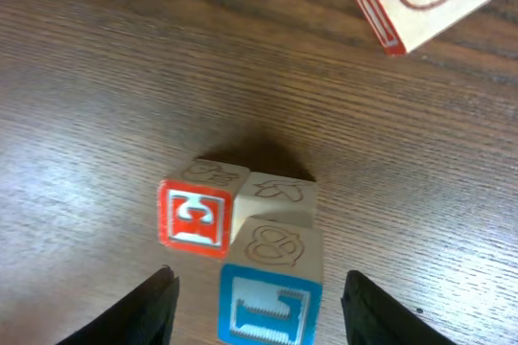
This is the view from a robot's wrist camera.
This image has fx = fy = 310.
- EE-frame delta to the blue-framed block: Right 0.3 cm, then down 0.1 cm, then back 0.5 cm
